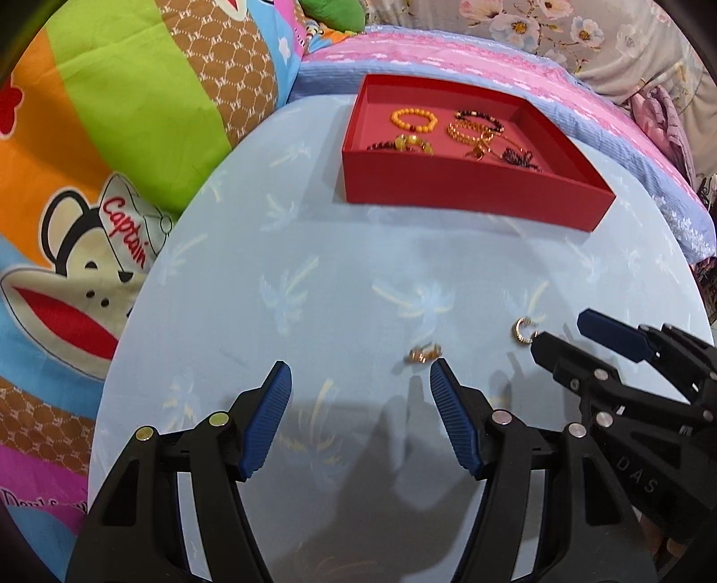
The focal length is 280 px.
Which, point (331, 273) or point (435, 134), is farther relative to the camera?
point (435, 134)

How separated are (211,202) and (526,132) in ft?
1.320

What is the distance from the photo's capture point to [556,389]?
0.128 meters

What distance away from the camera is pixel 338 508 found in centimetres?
10.3

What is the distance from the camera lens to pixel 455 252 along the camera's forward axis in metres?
0.180

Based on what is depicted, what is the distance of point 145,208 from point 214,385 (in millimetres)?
206

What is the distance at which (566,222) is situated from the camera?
0.187m

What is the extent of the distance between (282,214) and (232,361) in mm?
117

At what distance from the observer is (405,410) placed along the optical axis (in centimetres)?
13.0

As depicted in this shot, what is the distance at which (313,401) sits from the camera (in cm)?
13.3

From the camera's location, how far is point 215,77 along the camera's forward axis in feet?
0.689

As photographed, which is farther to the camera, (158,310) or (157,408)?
(158,310)

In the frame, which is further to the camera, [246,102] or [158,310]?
[246,102]

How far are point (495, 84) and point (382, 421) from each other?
535 millimetres

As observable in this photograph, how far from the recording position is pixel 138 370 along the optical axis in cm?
13.6

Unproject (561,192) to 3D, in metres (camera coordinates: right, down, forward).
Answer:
(0.159, -0.077, 0.162)

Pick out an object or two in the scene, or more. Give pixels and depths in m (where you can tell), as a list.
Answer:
- bright cartoon-monkey quilt (112,135)
- red tray (448,184): 0.180 m
- small ring (424,354)
- round table (314,278): 0.171 m
- open hoop earring (522,330)

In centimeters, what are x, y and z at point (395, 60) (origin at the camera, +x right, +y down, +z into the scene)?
(6.8, -42.8, 37.7)
